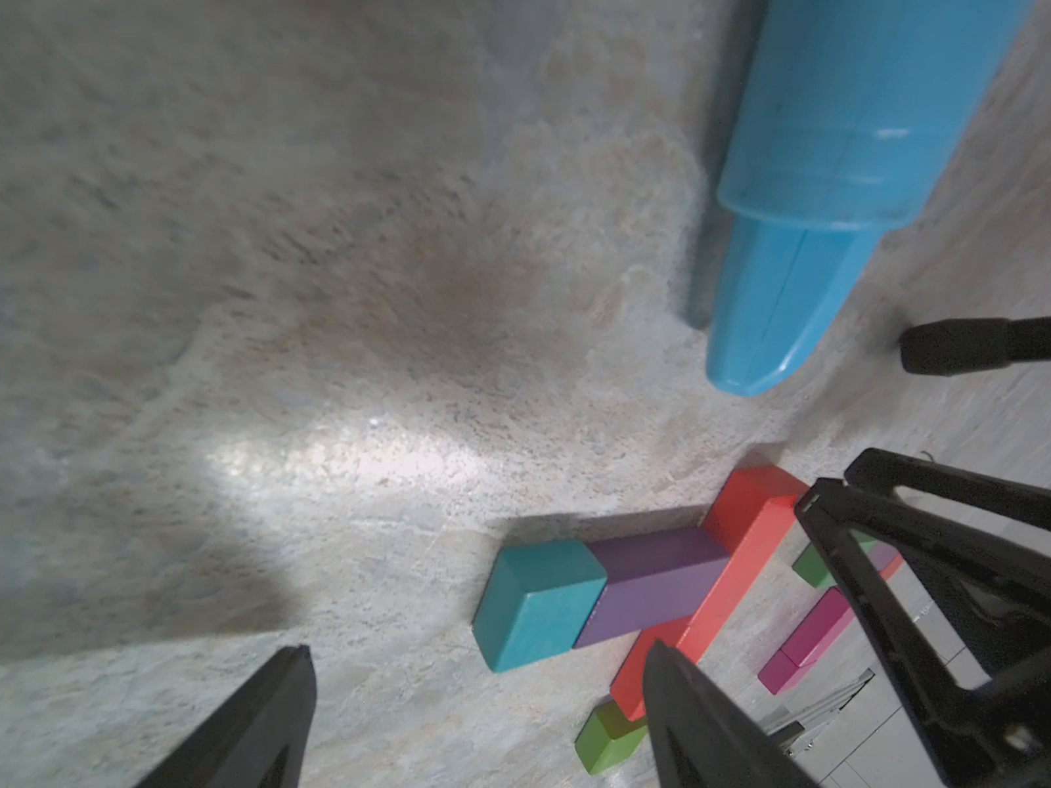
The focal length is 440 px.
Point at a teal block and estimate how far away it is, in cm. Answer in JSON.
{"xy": [544, 586], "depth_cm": 11.2}
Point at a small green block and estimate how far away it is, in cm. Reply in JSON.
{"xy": [610, 737], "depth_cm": 20.1}
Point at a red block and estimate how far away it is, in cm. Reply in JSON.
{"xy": [750, 518], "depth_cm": 14.9}
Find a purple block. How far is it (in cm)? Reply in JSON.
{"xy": [663, 567], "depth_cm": 13.6}
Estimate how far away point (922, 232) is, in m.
0.132
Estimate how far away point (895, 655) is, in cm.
13.0
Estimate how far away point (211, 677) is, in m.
0.097
